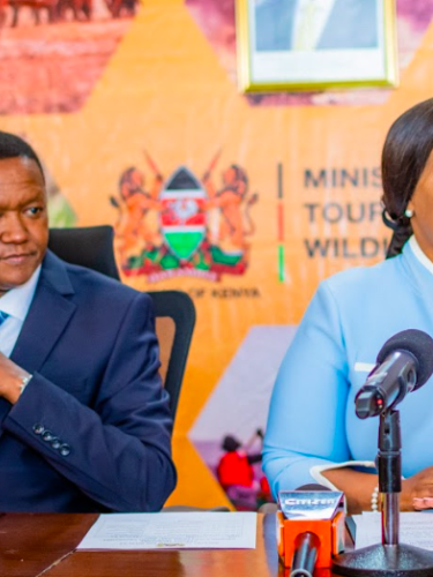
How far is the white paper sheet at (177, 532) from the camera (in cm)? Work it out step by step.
Edge pixels: (87, 531), (257, 529)
Physical size: about 20.6 cm
Size in the image = sqrt((257 - 87)^2 + (531 - 529)^2) = 170 px
Focal length: about 1980 px
Distance from the camera = focal length * physical size / size in the image = 1980 * 20.6 / 170 = 239.9 cm
